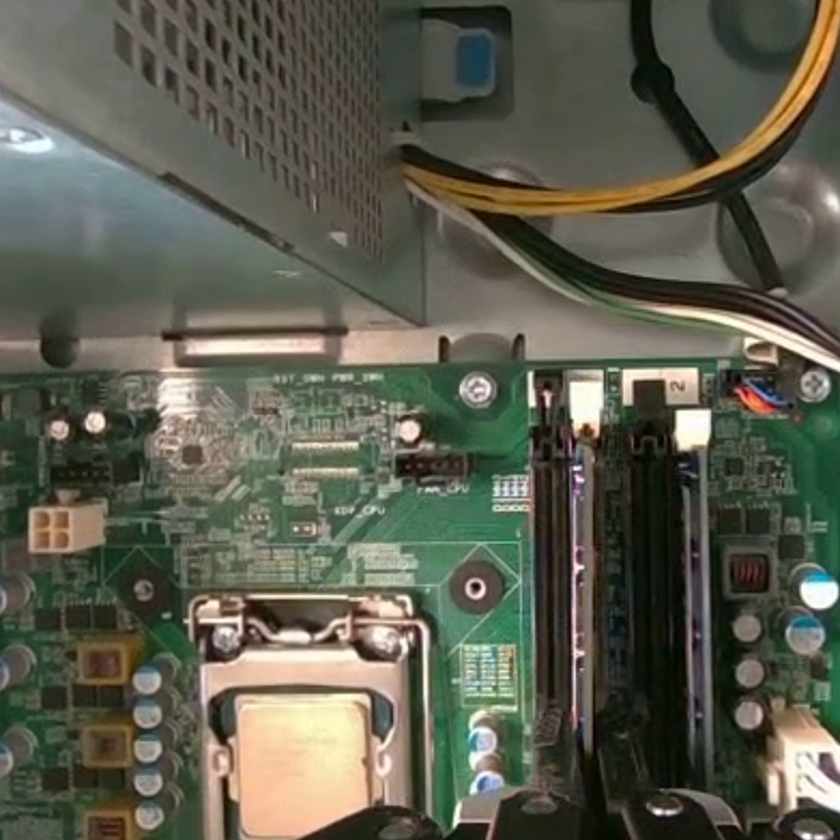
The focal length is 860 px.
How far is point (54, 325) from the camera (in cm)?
17.8
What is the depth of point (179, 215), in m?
0.086
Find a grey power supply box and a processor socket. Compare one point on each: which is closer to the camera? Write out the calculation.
Grey power supply box: pixel (170, 80), depth ≈ 7.6 cm
Processor socket: pixel (301, 768), depth ≈ 18.3 cm
Compare the depths: 7.6 < 18.3
Answer: grey power supply box
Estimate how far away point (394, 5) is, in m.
0.173
